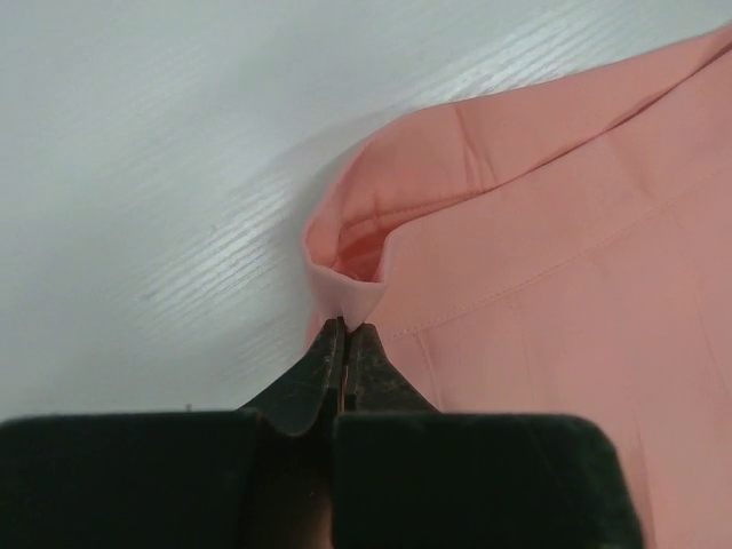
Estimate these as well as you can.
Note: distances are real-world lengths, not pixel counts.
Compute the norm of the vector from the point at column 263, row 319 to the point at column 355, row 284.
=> 5.1 centimetres.
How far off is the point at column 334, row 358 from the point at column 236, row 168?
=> 9.9 centimetres.
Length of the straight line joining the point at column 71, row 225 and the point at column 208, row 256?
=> 5.2 centimetres.
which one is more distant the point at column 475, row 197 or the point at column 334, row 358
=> The point at column 475, row 197.
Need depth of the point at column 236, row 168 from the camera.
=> 17.0 centimetres.
